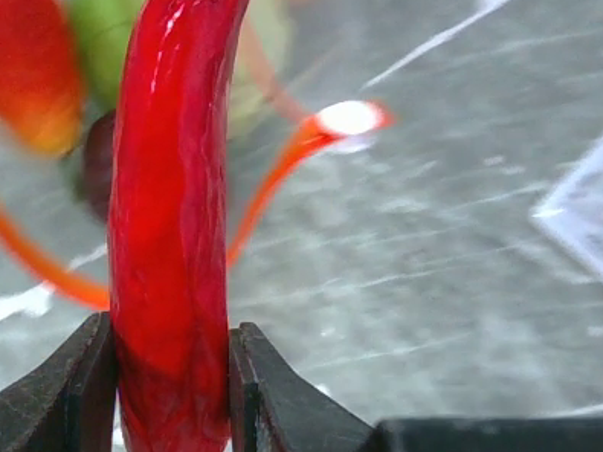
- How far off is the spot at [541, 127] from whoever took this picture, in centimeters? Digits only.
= 35.4
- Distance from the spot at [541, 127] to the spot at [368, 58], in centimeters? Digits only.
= 9.3
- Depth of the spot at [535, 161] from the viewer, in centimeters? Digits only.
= 34.9
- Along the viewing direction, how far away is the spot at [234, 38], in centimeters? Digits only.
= 12.1
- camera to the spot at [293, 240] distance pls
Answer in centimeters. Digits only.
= 33.1
